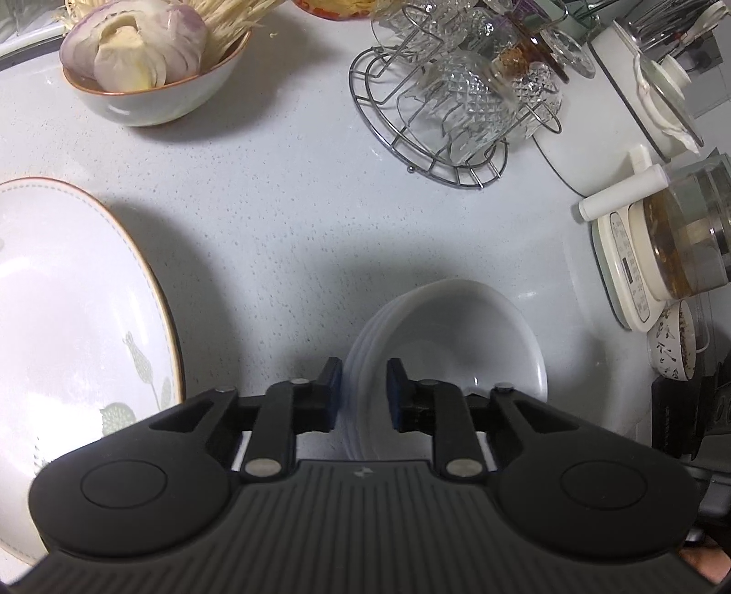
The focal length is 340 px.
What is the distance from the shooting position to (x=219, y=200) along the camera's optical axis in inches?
7.37

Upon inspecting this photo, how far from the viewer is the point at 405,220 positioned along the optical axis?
9.32 inches

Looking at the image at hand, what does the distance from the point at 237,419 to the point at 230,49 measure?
0.18m

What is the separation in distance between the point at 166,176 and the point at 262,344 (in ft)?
0.39

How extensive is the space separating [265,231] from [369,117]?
0.13m

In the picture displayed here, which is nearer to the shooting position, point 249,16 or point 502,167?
point 249,16

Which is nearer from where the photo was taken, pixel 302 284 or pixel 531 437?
pixel 531 437

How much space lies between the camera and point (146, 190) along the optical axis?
0.556 ft

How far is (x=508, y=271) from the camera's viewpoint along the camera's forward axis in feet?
0.88

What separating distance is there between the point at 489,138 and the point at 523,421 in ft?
0.63

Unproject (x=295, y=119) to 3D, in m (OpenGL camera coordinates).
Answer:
(-0.050, 0.120, -0.221)

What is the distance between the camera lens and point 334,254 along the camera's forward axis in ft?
0.69

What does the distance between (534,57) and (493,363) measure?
189 millimetres

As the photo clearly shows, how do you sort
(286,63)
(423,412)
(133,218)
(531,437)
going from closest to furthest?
(531,437)
(423,412)
(133,218)
(286,63)

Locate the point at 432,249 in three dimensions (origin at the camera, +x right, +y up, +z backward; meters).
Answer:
(0.048, 0.027, -0.240)

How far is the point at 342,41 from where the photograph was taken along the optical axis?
263 mm

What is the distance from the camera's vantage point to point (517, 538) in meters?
0.04

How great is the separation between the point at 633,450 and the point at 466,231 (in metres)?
0.22

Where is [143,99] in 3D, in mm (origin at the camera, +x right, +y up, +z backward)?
(-107, 91, -121)

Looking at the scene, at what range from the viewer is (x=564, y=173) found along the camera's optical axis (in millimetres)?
339

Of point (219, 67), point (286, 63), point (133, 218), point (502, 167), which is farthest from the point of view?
point (502, 167)

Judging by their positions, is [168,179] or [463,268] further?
[463,268]

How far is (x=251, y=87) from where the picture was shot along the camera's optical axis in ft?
0.70
